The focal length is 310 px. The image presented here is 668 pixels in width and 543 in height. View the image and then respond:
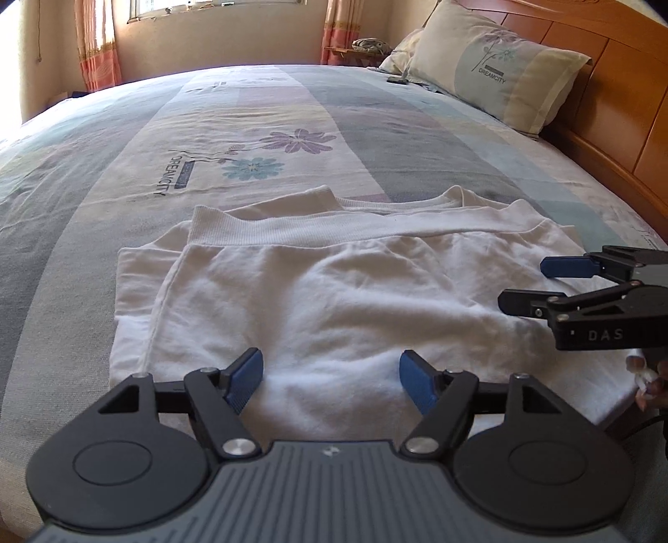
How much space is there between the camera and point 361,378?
15.3cm

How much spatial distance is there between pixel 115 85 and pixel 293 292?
2.49 m

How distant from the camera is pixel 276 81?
2.517 ft

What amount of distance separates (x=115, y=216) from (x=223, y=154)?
0.17 m

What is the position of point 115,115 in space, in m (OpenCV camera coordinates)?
(-0.506, -0.394, 0.523)

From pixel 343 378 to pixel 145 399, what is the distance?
3.93 inches

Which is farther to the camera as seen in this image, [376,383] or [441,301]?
[441,301]

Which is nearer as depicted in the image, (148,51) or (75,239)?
(75,239)

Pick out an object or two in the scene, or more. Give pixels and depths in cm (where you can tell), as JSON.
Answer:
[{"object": "wooden headboard", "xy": [605, 84]}, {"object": "white sweatshirt", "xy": [334, 292], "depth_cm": 19.3}, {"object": "small dark phone", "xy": [397, 80], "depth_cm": 102.7}, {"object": "bed", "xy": [292, 125], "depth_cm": 45.9}]

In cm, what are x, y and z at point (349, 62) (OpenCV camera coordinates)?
(12.4, -149.7, 172.6)

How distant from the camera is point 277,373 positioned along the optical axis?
154mm

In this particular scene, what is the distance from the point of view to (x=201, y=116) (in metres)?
0.48

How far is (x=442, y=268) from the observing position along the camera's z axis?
0.22 metres

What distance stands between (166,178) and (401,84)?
102.3cm

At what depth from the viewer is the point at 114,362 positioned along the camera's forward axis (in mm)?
133

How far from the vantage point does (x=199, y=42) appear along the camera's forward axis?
1646 millimetres

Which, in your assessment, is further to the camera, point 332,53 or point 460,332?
point 332,53

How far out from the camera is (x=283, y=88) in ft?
2.21
